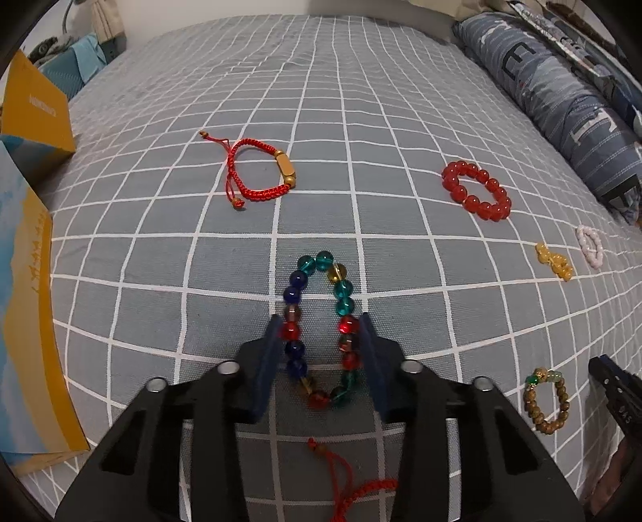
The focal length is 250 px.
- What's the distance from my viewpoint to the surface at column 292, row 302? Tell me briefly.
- I'd say 122 mm.
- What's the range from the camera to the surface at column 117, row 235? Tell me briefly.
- Roughly 135 mm from the viewpoint.
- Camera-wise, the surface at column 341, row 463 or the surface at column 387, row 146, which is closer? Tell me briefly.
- Looks like the surface at column 341, row 463.
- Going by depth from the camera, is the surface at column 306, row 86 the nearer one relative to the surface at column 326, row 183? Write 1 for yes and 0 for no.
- 0
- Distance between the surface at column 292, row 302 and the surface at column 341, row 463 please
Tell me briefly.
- Roughly 85 mm in a straight line.
